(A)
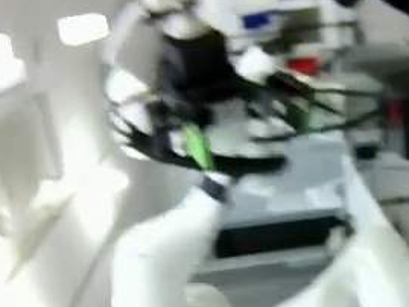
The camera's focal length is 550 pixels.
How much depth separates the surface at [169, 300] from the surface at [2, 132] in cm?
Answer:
213 centimeters behind.
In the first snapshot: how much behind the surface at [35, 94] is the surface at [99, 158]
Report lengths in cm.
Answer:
Just about 100 centimeters.
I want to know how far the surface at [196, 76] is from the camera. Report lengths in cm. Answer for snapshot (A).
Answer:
Close to 51 centimeters.
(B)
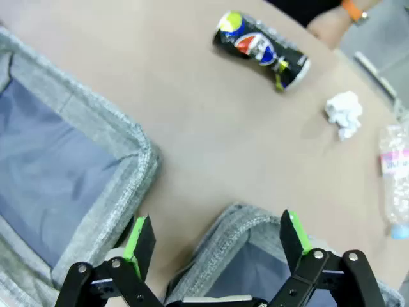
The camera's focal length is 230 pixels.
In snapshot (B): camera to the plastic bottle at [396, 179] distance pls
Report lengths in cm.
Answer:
Roughly 28 centimeters from the viewpoint.
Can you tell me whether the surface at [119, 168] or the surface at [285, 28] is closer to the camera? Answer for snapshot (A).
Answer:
The surface at [119, 168] is closer to the camera.
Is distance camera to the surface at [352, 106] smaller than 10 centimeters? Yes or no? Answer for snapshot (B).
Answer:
no
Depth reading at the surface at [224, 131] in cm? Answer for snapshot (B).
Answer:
Depth: 26 centimeters.
